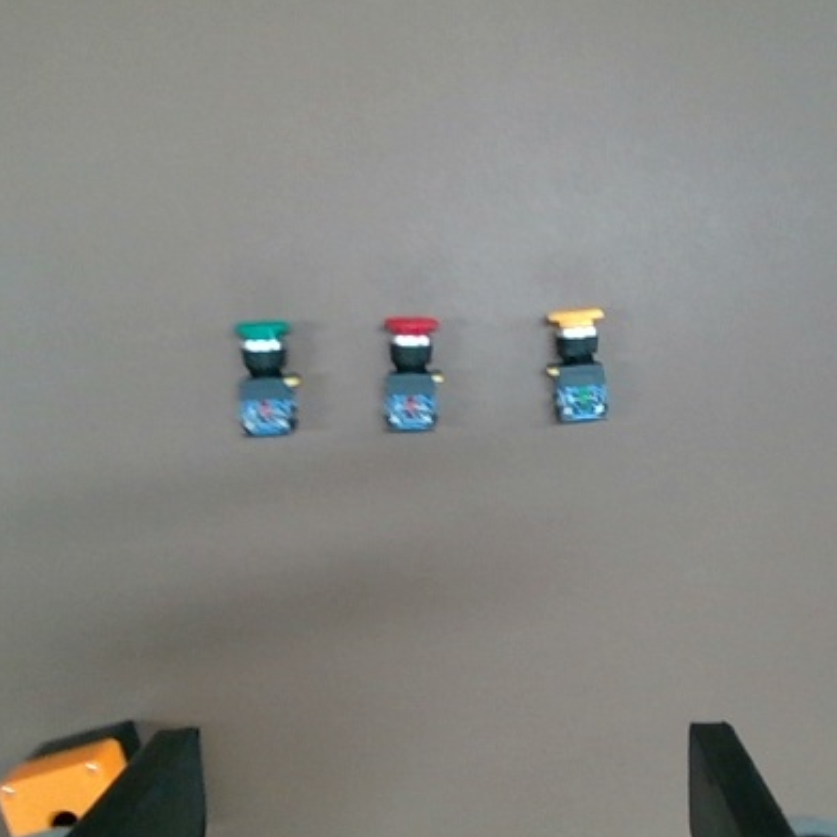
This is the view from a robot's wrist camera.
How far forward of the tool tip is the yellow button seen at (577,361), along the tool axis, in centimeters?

43.5 cm.

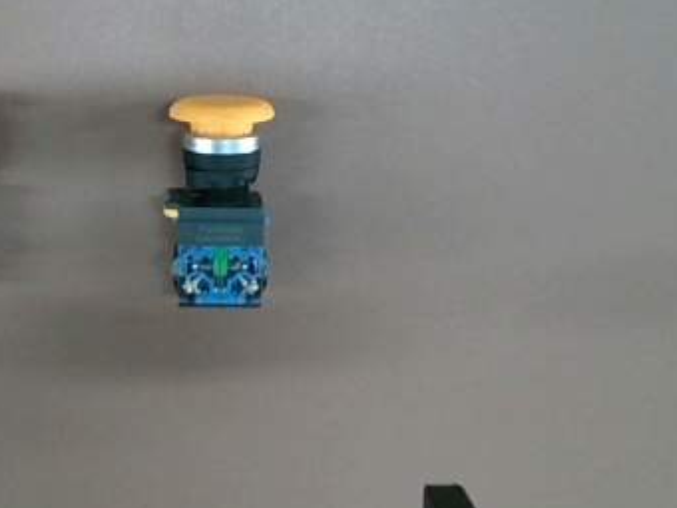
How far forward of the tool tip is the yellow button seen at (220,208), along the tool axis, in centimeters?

13.3 cm.

